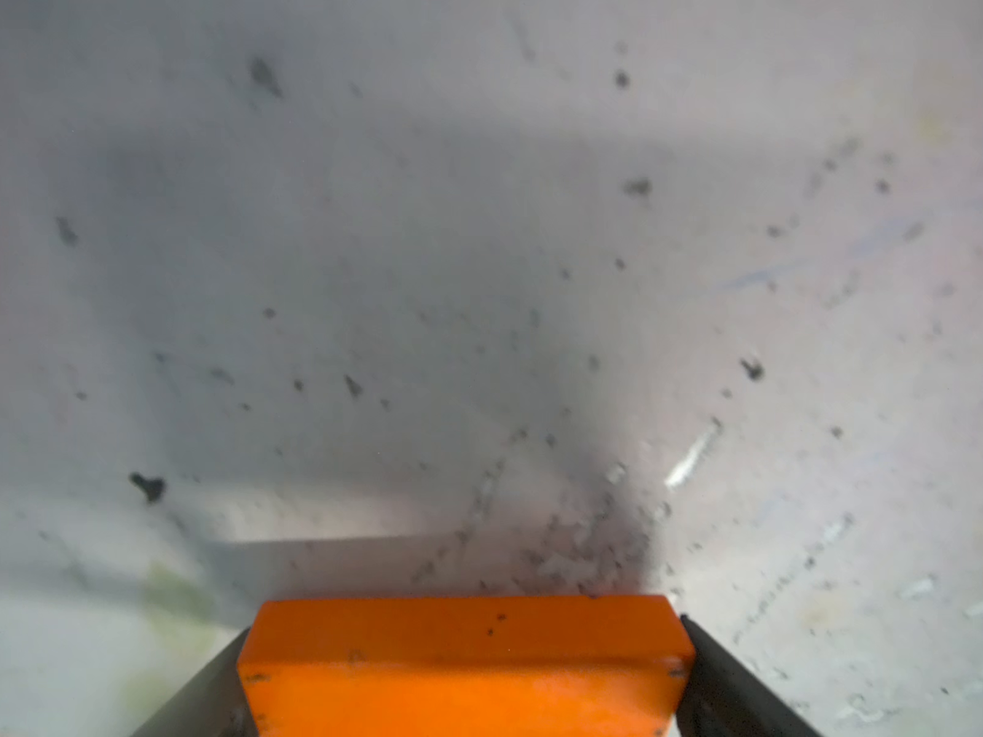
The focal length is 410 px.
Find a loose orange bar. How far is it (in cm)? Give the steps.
Pixel: (464, 669)
Opposite edges: (238, 666), (691, 666)
Size in the image = 691 - 238 = 453 px
Physical size: about 8.7 cm
Distance = focal length * physical size / size in the image = 410 * 8.7 / 453 = 7.9 cm
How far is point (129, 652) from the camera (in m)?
0.102
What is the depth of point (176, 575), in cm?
9.2
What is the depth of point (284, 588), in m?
0.095
